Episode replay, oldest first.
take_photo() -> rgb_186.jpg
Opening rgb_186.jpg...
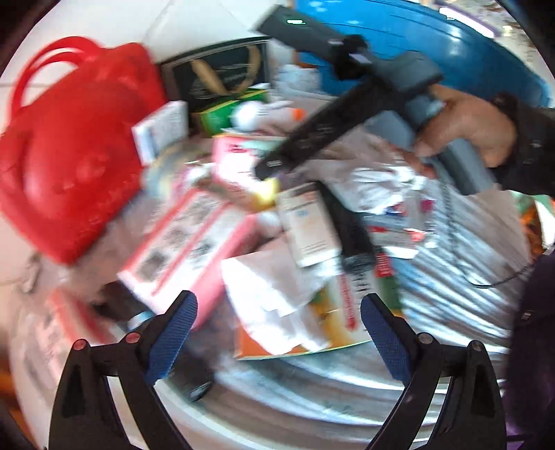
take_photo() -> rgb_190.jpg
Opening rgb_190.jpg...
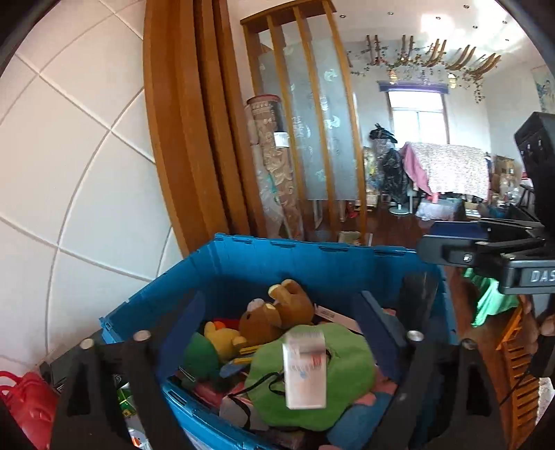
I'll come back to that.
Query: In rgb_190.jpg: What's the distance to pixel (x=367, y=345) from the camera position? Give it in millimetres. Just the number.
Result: 266
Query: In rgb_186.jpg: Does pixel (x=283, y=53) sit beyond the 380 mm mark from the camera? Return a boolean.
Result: True
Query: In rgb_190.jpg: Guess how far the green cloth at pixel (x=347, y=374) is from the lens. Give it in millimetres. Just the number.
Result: 233
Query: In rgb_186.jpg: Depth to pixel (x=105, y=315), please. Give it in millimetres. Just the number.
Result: 151
